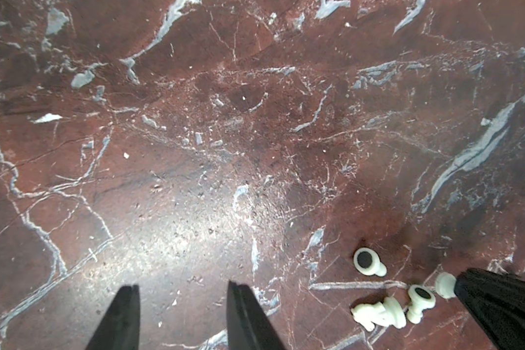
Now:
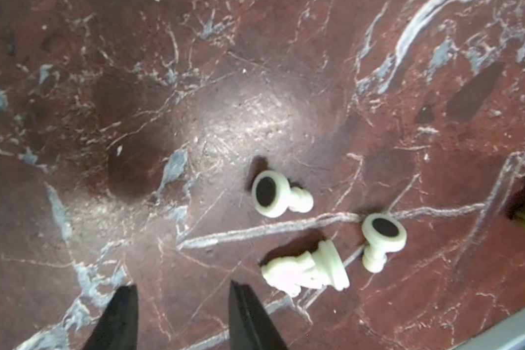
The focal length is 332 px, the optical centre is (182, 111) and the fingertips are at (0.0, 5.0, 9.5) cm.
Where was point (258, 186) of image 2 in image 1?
[358, 256]
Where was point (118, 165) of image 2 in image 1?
[289, 232]
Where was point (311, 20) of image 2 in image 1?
[392, 170]
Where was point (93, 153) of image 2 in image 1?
[279, 224]
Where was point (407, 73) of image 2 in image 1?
[436, 204]
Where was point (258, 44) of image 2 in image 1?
[366, 178]
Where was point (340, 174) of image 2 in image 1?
[398, 256]
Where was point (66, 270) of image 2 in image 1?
[249, 291]
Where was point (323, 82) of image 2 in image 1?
[395, 202]
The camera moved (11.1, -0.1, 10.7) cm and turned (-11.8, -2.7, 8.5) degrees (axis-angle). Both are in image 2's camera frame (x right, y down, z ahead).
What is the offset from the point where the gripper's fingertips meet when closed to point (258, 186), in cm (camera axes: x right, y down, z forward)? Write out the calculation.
Same point in image 1: (358, 256)
Lens distortion: small
Without the rotation = (358, 256) rotated by (11.8, 2.7, -8.5) degrees = (382, 156)
Disparity in x = 382 - 258 = 124 px
Pixels from centre = 382 - 182 = 200 px
Depth = (focal length * move right - pixels from centre * move ahead) / disparity = (332 * 11.1 - 200 * 10.7) / 124 = (3685.2 - 2140) / 124 = 1545.2 / 124 = 12.5 cm
Right of the camera ≈ 2.9 cm
Down from the camera ≈ 2.6 cm
From the fingertips = (right, down, depth) - fingertips = (2.9, 2.6, 12.5) - (0.0, 5.0, 9.5) = (2.9, -2.4, 3.0) cm
If I closed now, would that point be between the fingertips? no
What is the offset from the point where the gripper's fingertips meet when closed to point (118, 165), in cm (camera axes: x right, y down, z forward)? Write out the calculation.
Same point in image 1: (289, 232)
Lens distortion: small
Without the rotation = (289, 232) rotated by (11.8, 2.7, -8.5) degrees = (312, 143)
Disparity in x = 312 - 118 = 194 px
Pixels from centre = 312 - 182 = 130 px
Depth = (focal length * move right - pixels from centre * move ahead) / disparity = (332 * 11.1 - 130 * 10.7) / 194 = (3685.2 - 1391) / 194 = 2294.2 / 194 = 11.8 cm
Right of the camera = (x - centre x) * depth / focal length = (118 - 182) * 11.8 / 332 = -2.3 cm
Down from the camera = (y - centre y) * depth / focal length = (165 - 111) * 11.8 / 332 = 1.9 cm
From the fingertips = (right, down, depth) - fingertips = (-2.3, 1.9, 11.8) - (0.0, 5.0, 9.5) = (-2.3, -3.1, 2.3) cm
If I closed now, would that point be between the fingertips? no
